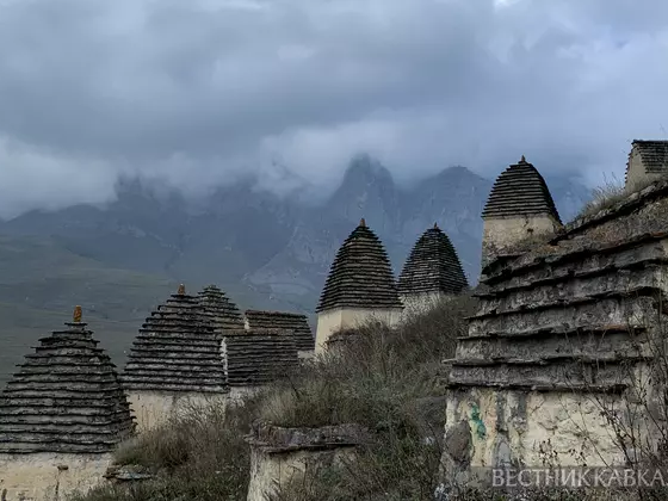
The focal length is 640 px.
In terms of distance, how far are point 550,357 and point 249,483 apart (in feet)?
18.7

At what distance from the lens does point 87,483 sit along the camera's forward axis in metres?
12.2

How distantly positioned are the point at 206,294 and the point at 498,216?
39.3 ft

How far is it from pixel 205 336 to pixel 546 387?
13.0 meters

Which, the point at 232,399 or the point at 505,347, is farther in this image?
the point at 232,399

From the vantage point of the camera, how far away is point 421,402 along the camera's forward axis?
9.59 metres

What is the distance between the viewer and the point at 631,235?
4.62 metres

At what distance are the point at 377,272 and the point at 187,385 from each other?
9850 mm

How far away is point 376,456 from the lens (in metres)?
8.03

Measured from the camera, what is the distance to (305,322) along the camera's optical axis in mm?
30973

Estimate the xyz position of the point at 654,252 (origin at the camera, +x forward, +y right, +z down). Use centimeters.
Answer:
(442, 221, 1)

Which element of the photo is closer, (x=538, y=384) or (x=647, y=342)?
(x=647, y=342)

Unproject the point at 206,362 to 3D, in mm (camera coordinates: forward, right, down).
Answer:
(16403, -3224, 2834)

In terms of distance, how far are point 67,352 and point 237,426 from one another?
404 cm

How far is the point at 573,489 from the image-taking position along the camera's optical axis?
4.55 m

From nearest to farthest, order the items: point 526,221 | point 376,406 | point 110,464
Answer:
point 376,406, point 110,464, point 526,221

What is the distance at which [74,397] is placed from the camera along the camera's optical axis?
42.5 feet

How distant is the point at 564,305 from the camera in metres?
5.10

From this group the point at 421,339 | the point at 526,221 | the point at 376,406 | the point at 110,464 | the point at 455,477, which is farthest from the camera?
the point at 526,221

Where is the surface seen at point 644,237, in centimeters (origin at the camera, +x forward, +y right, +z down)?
(445, 216, -9)

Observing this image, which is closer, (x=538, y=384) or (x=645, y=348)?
(x=645, y=348)

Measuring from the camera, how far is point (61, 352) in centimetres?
1351

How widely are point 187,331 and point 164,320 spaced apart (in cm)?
69
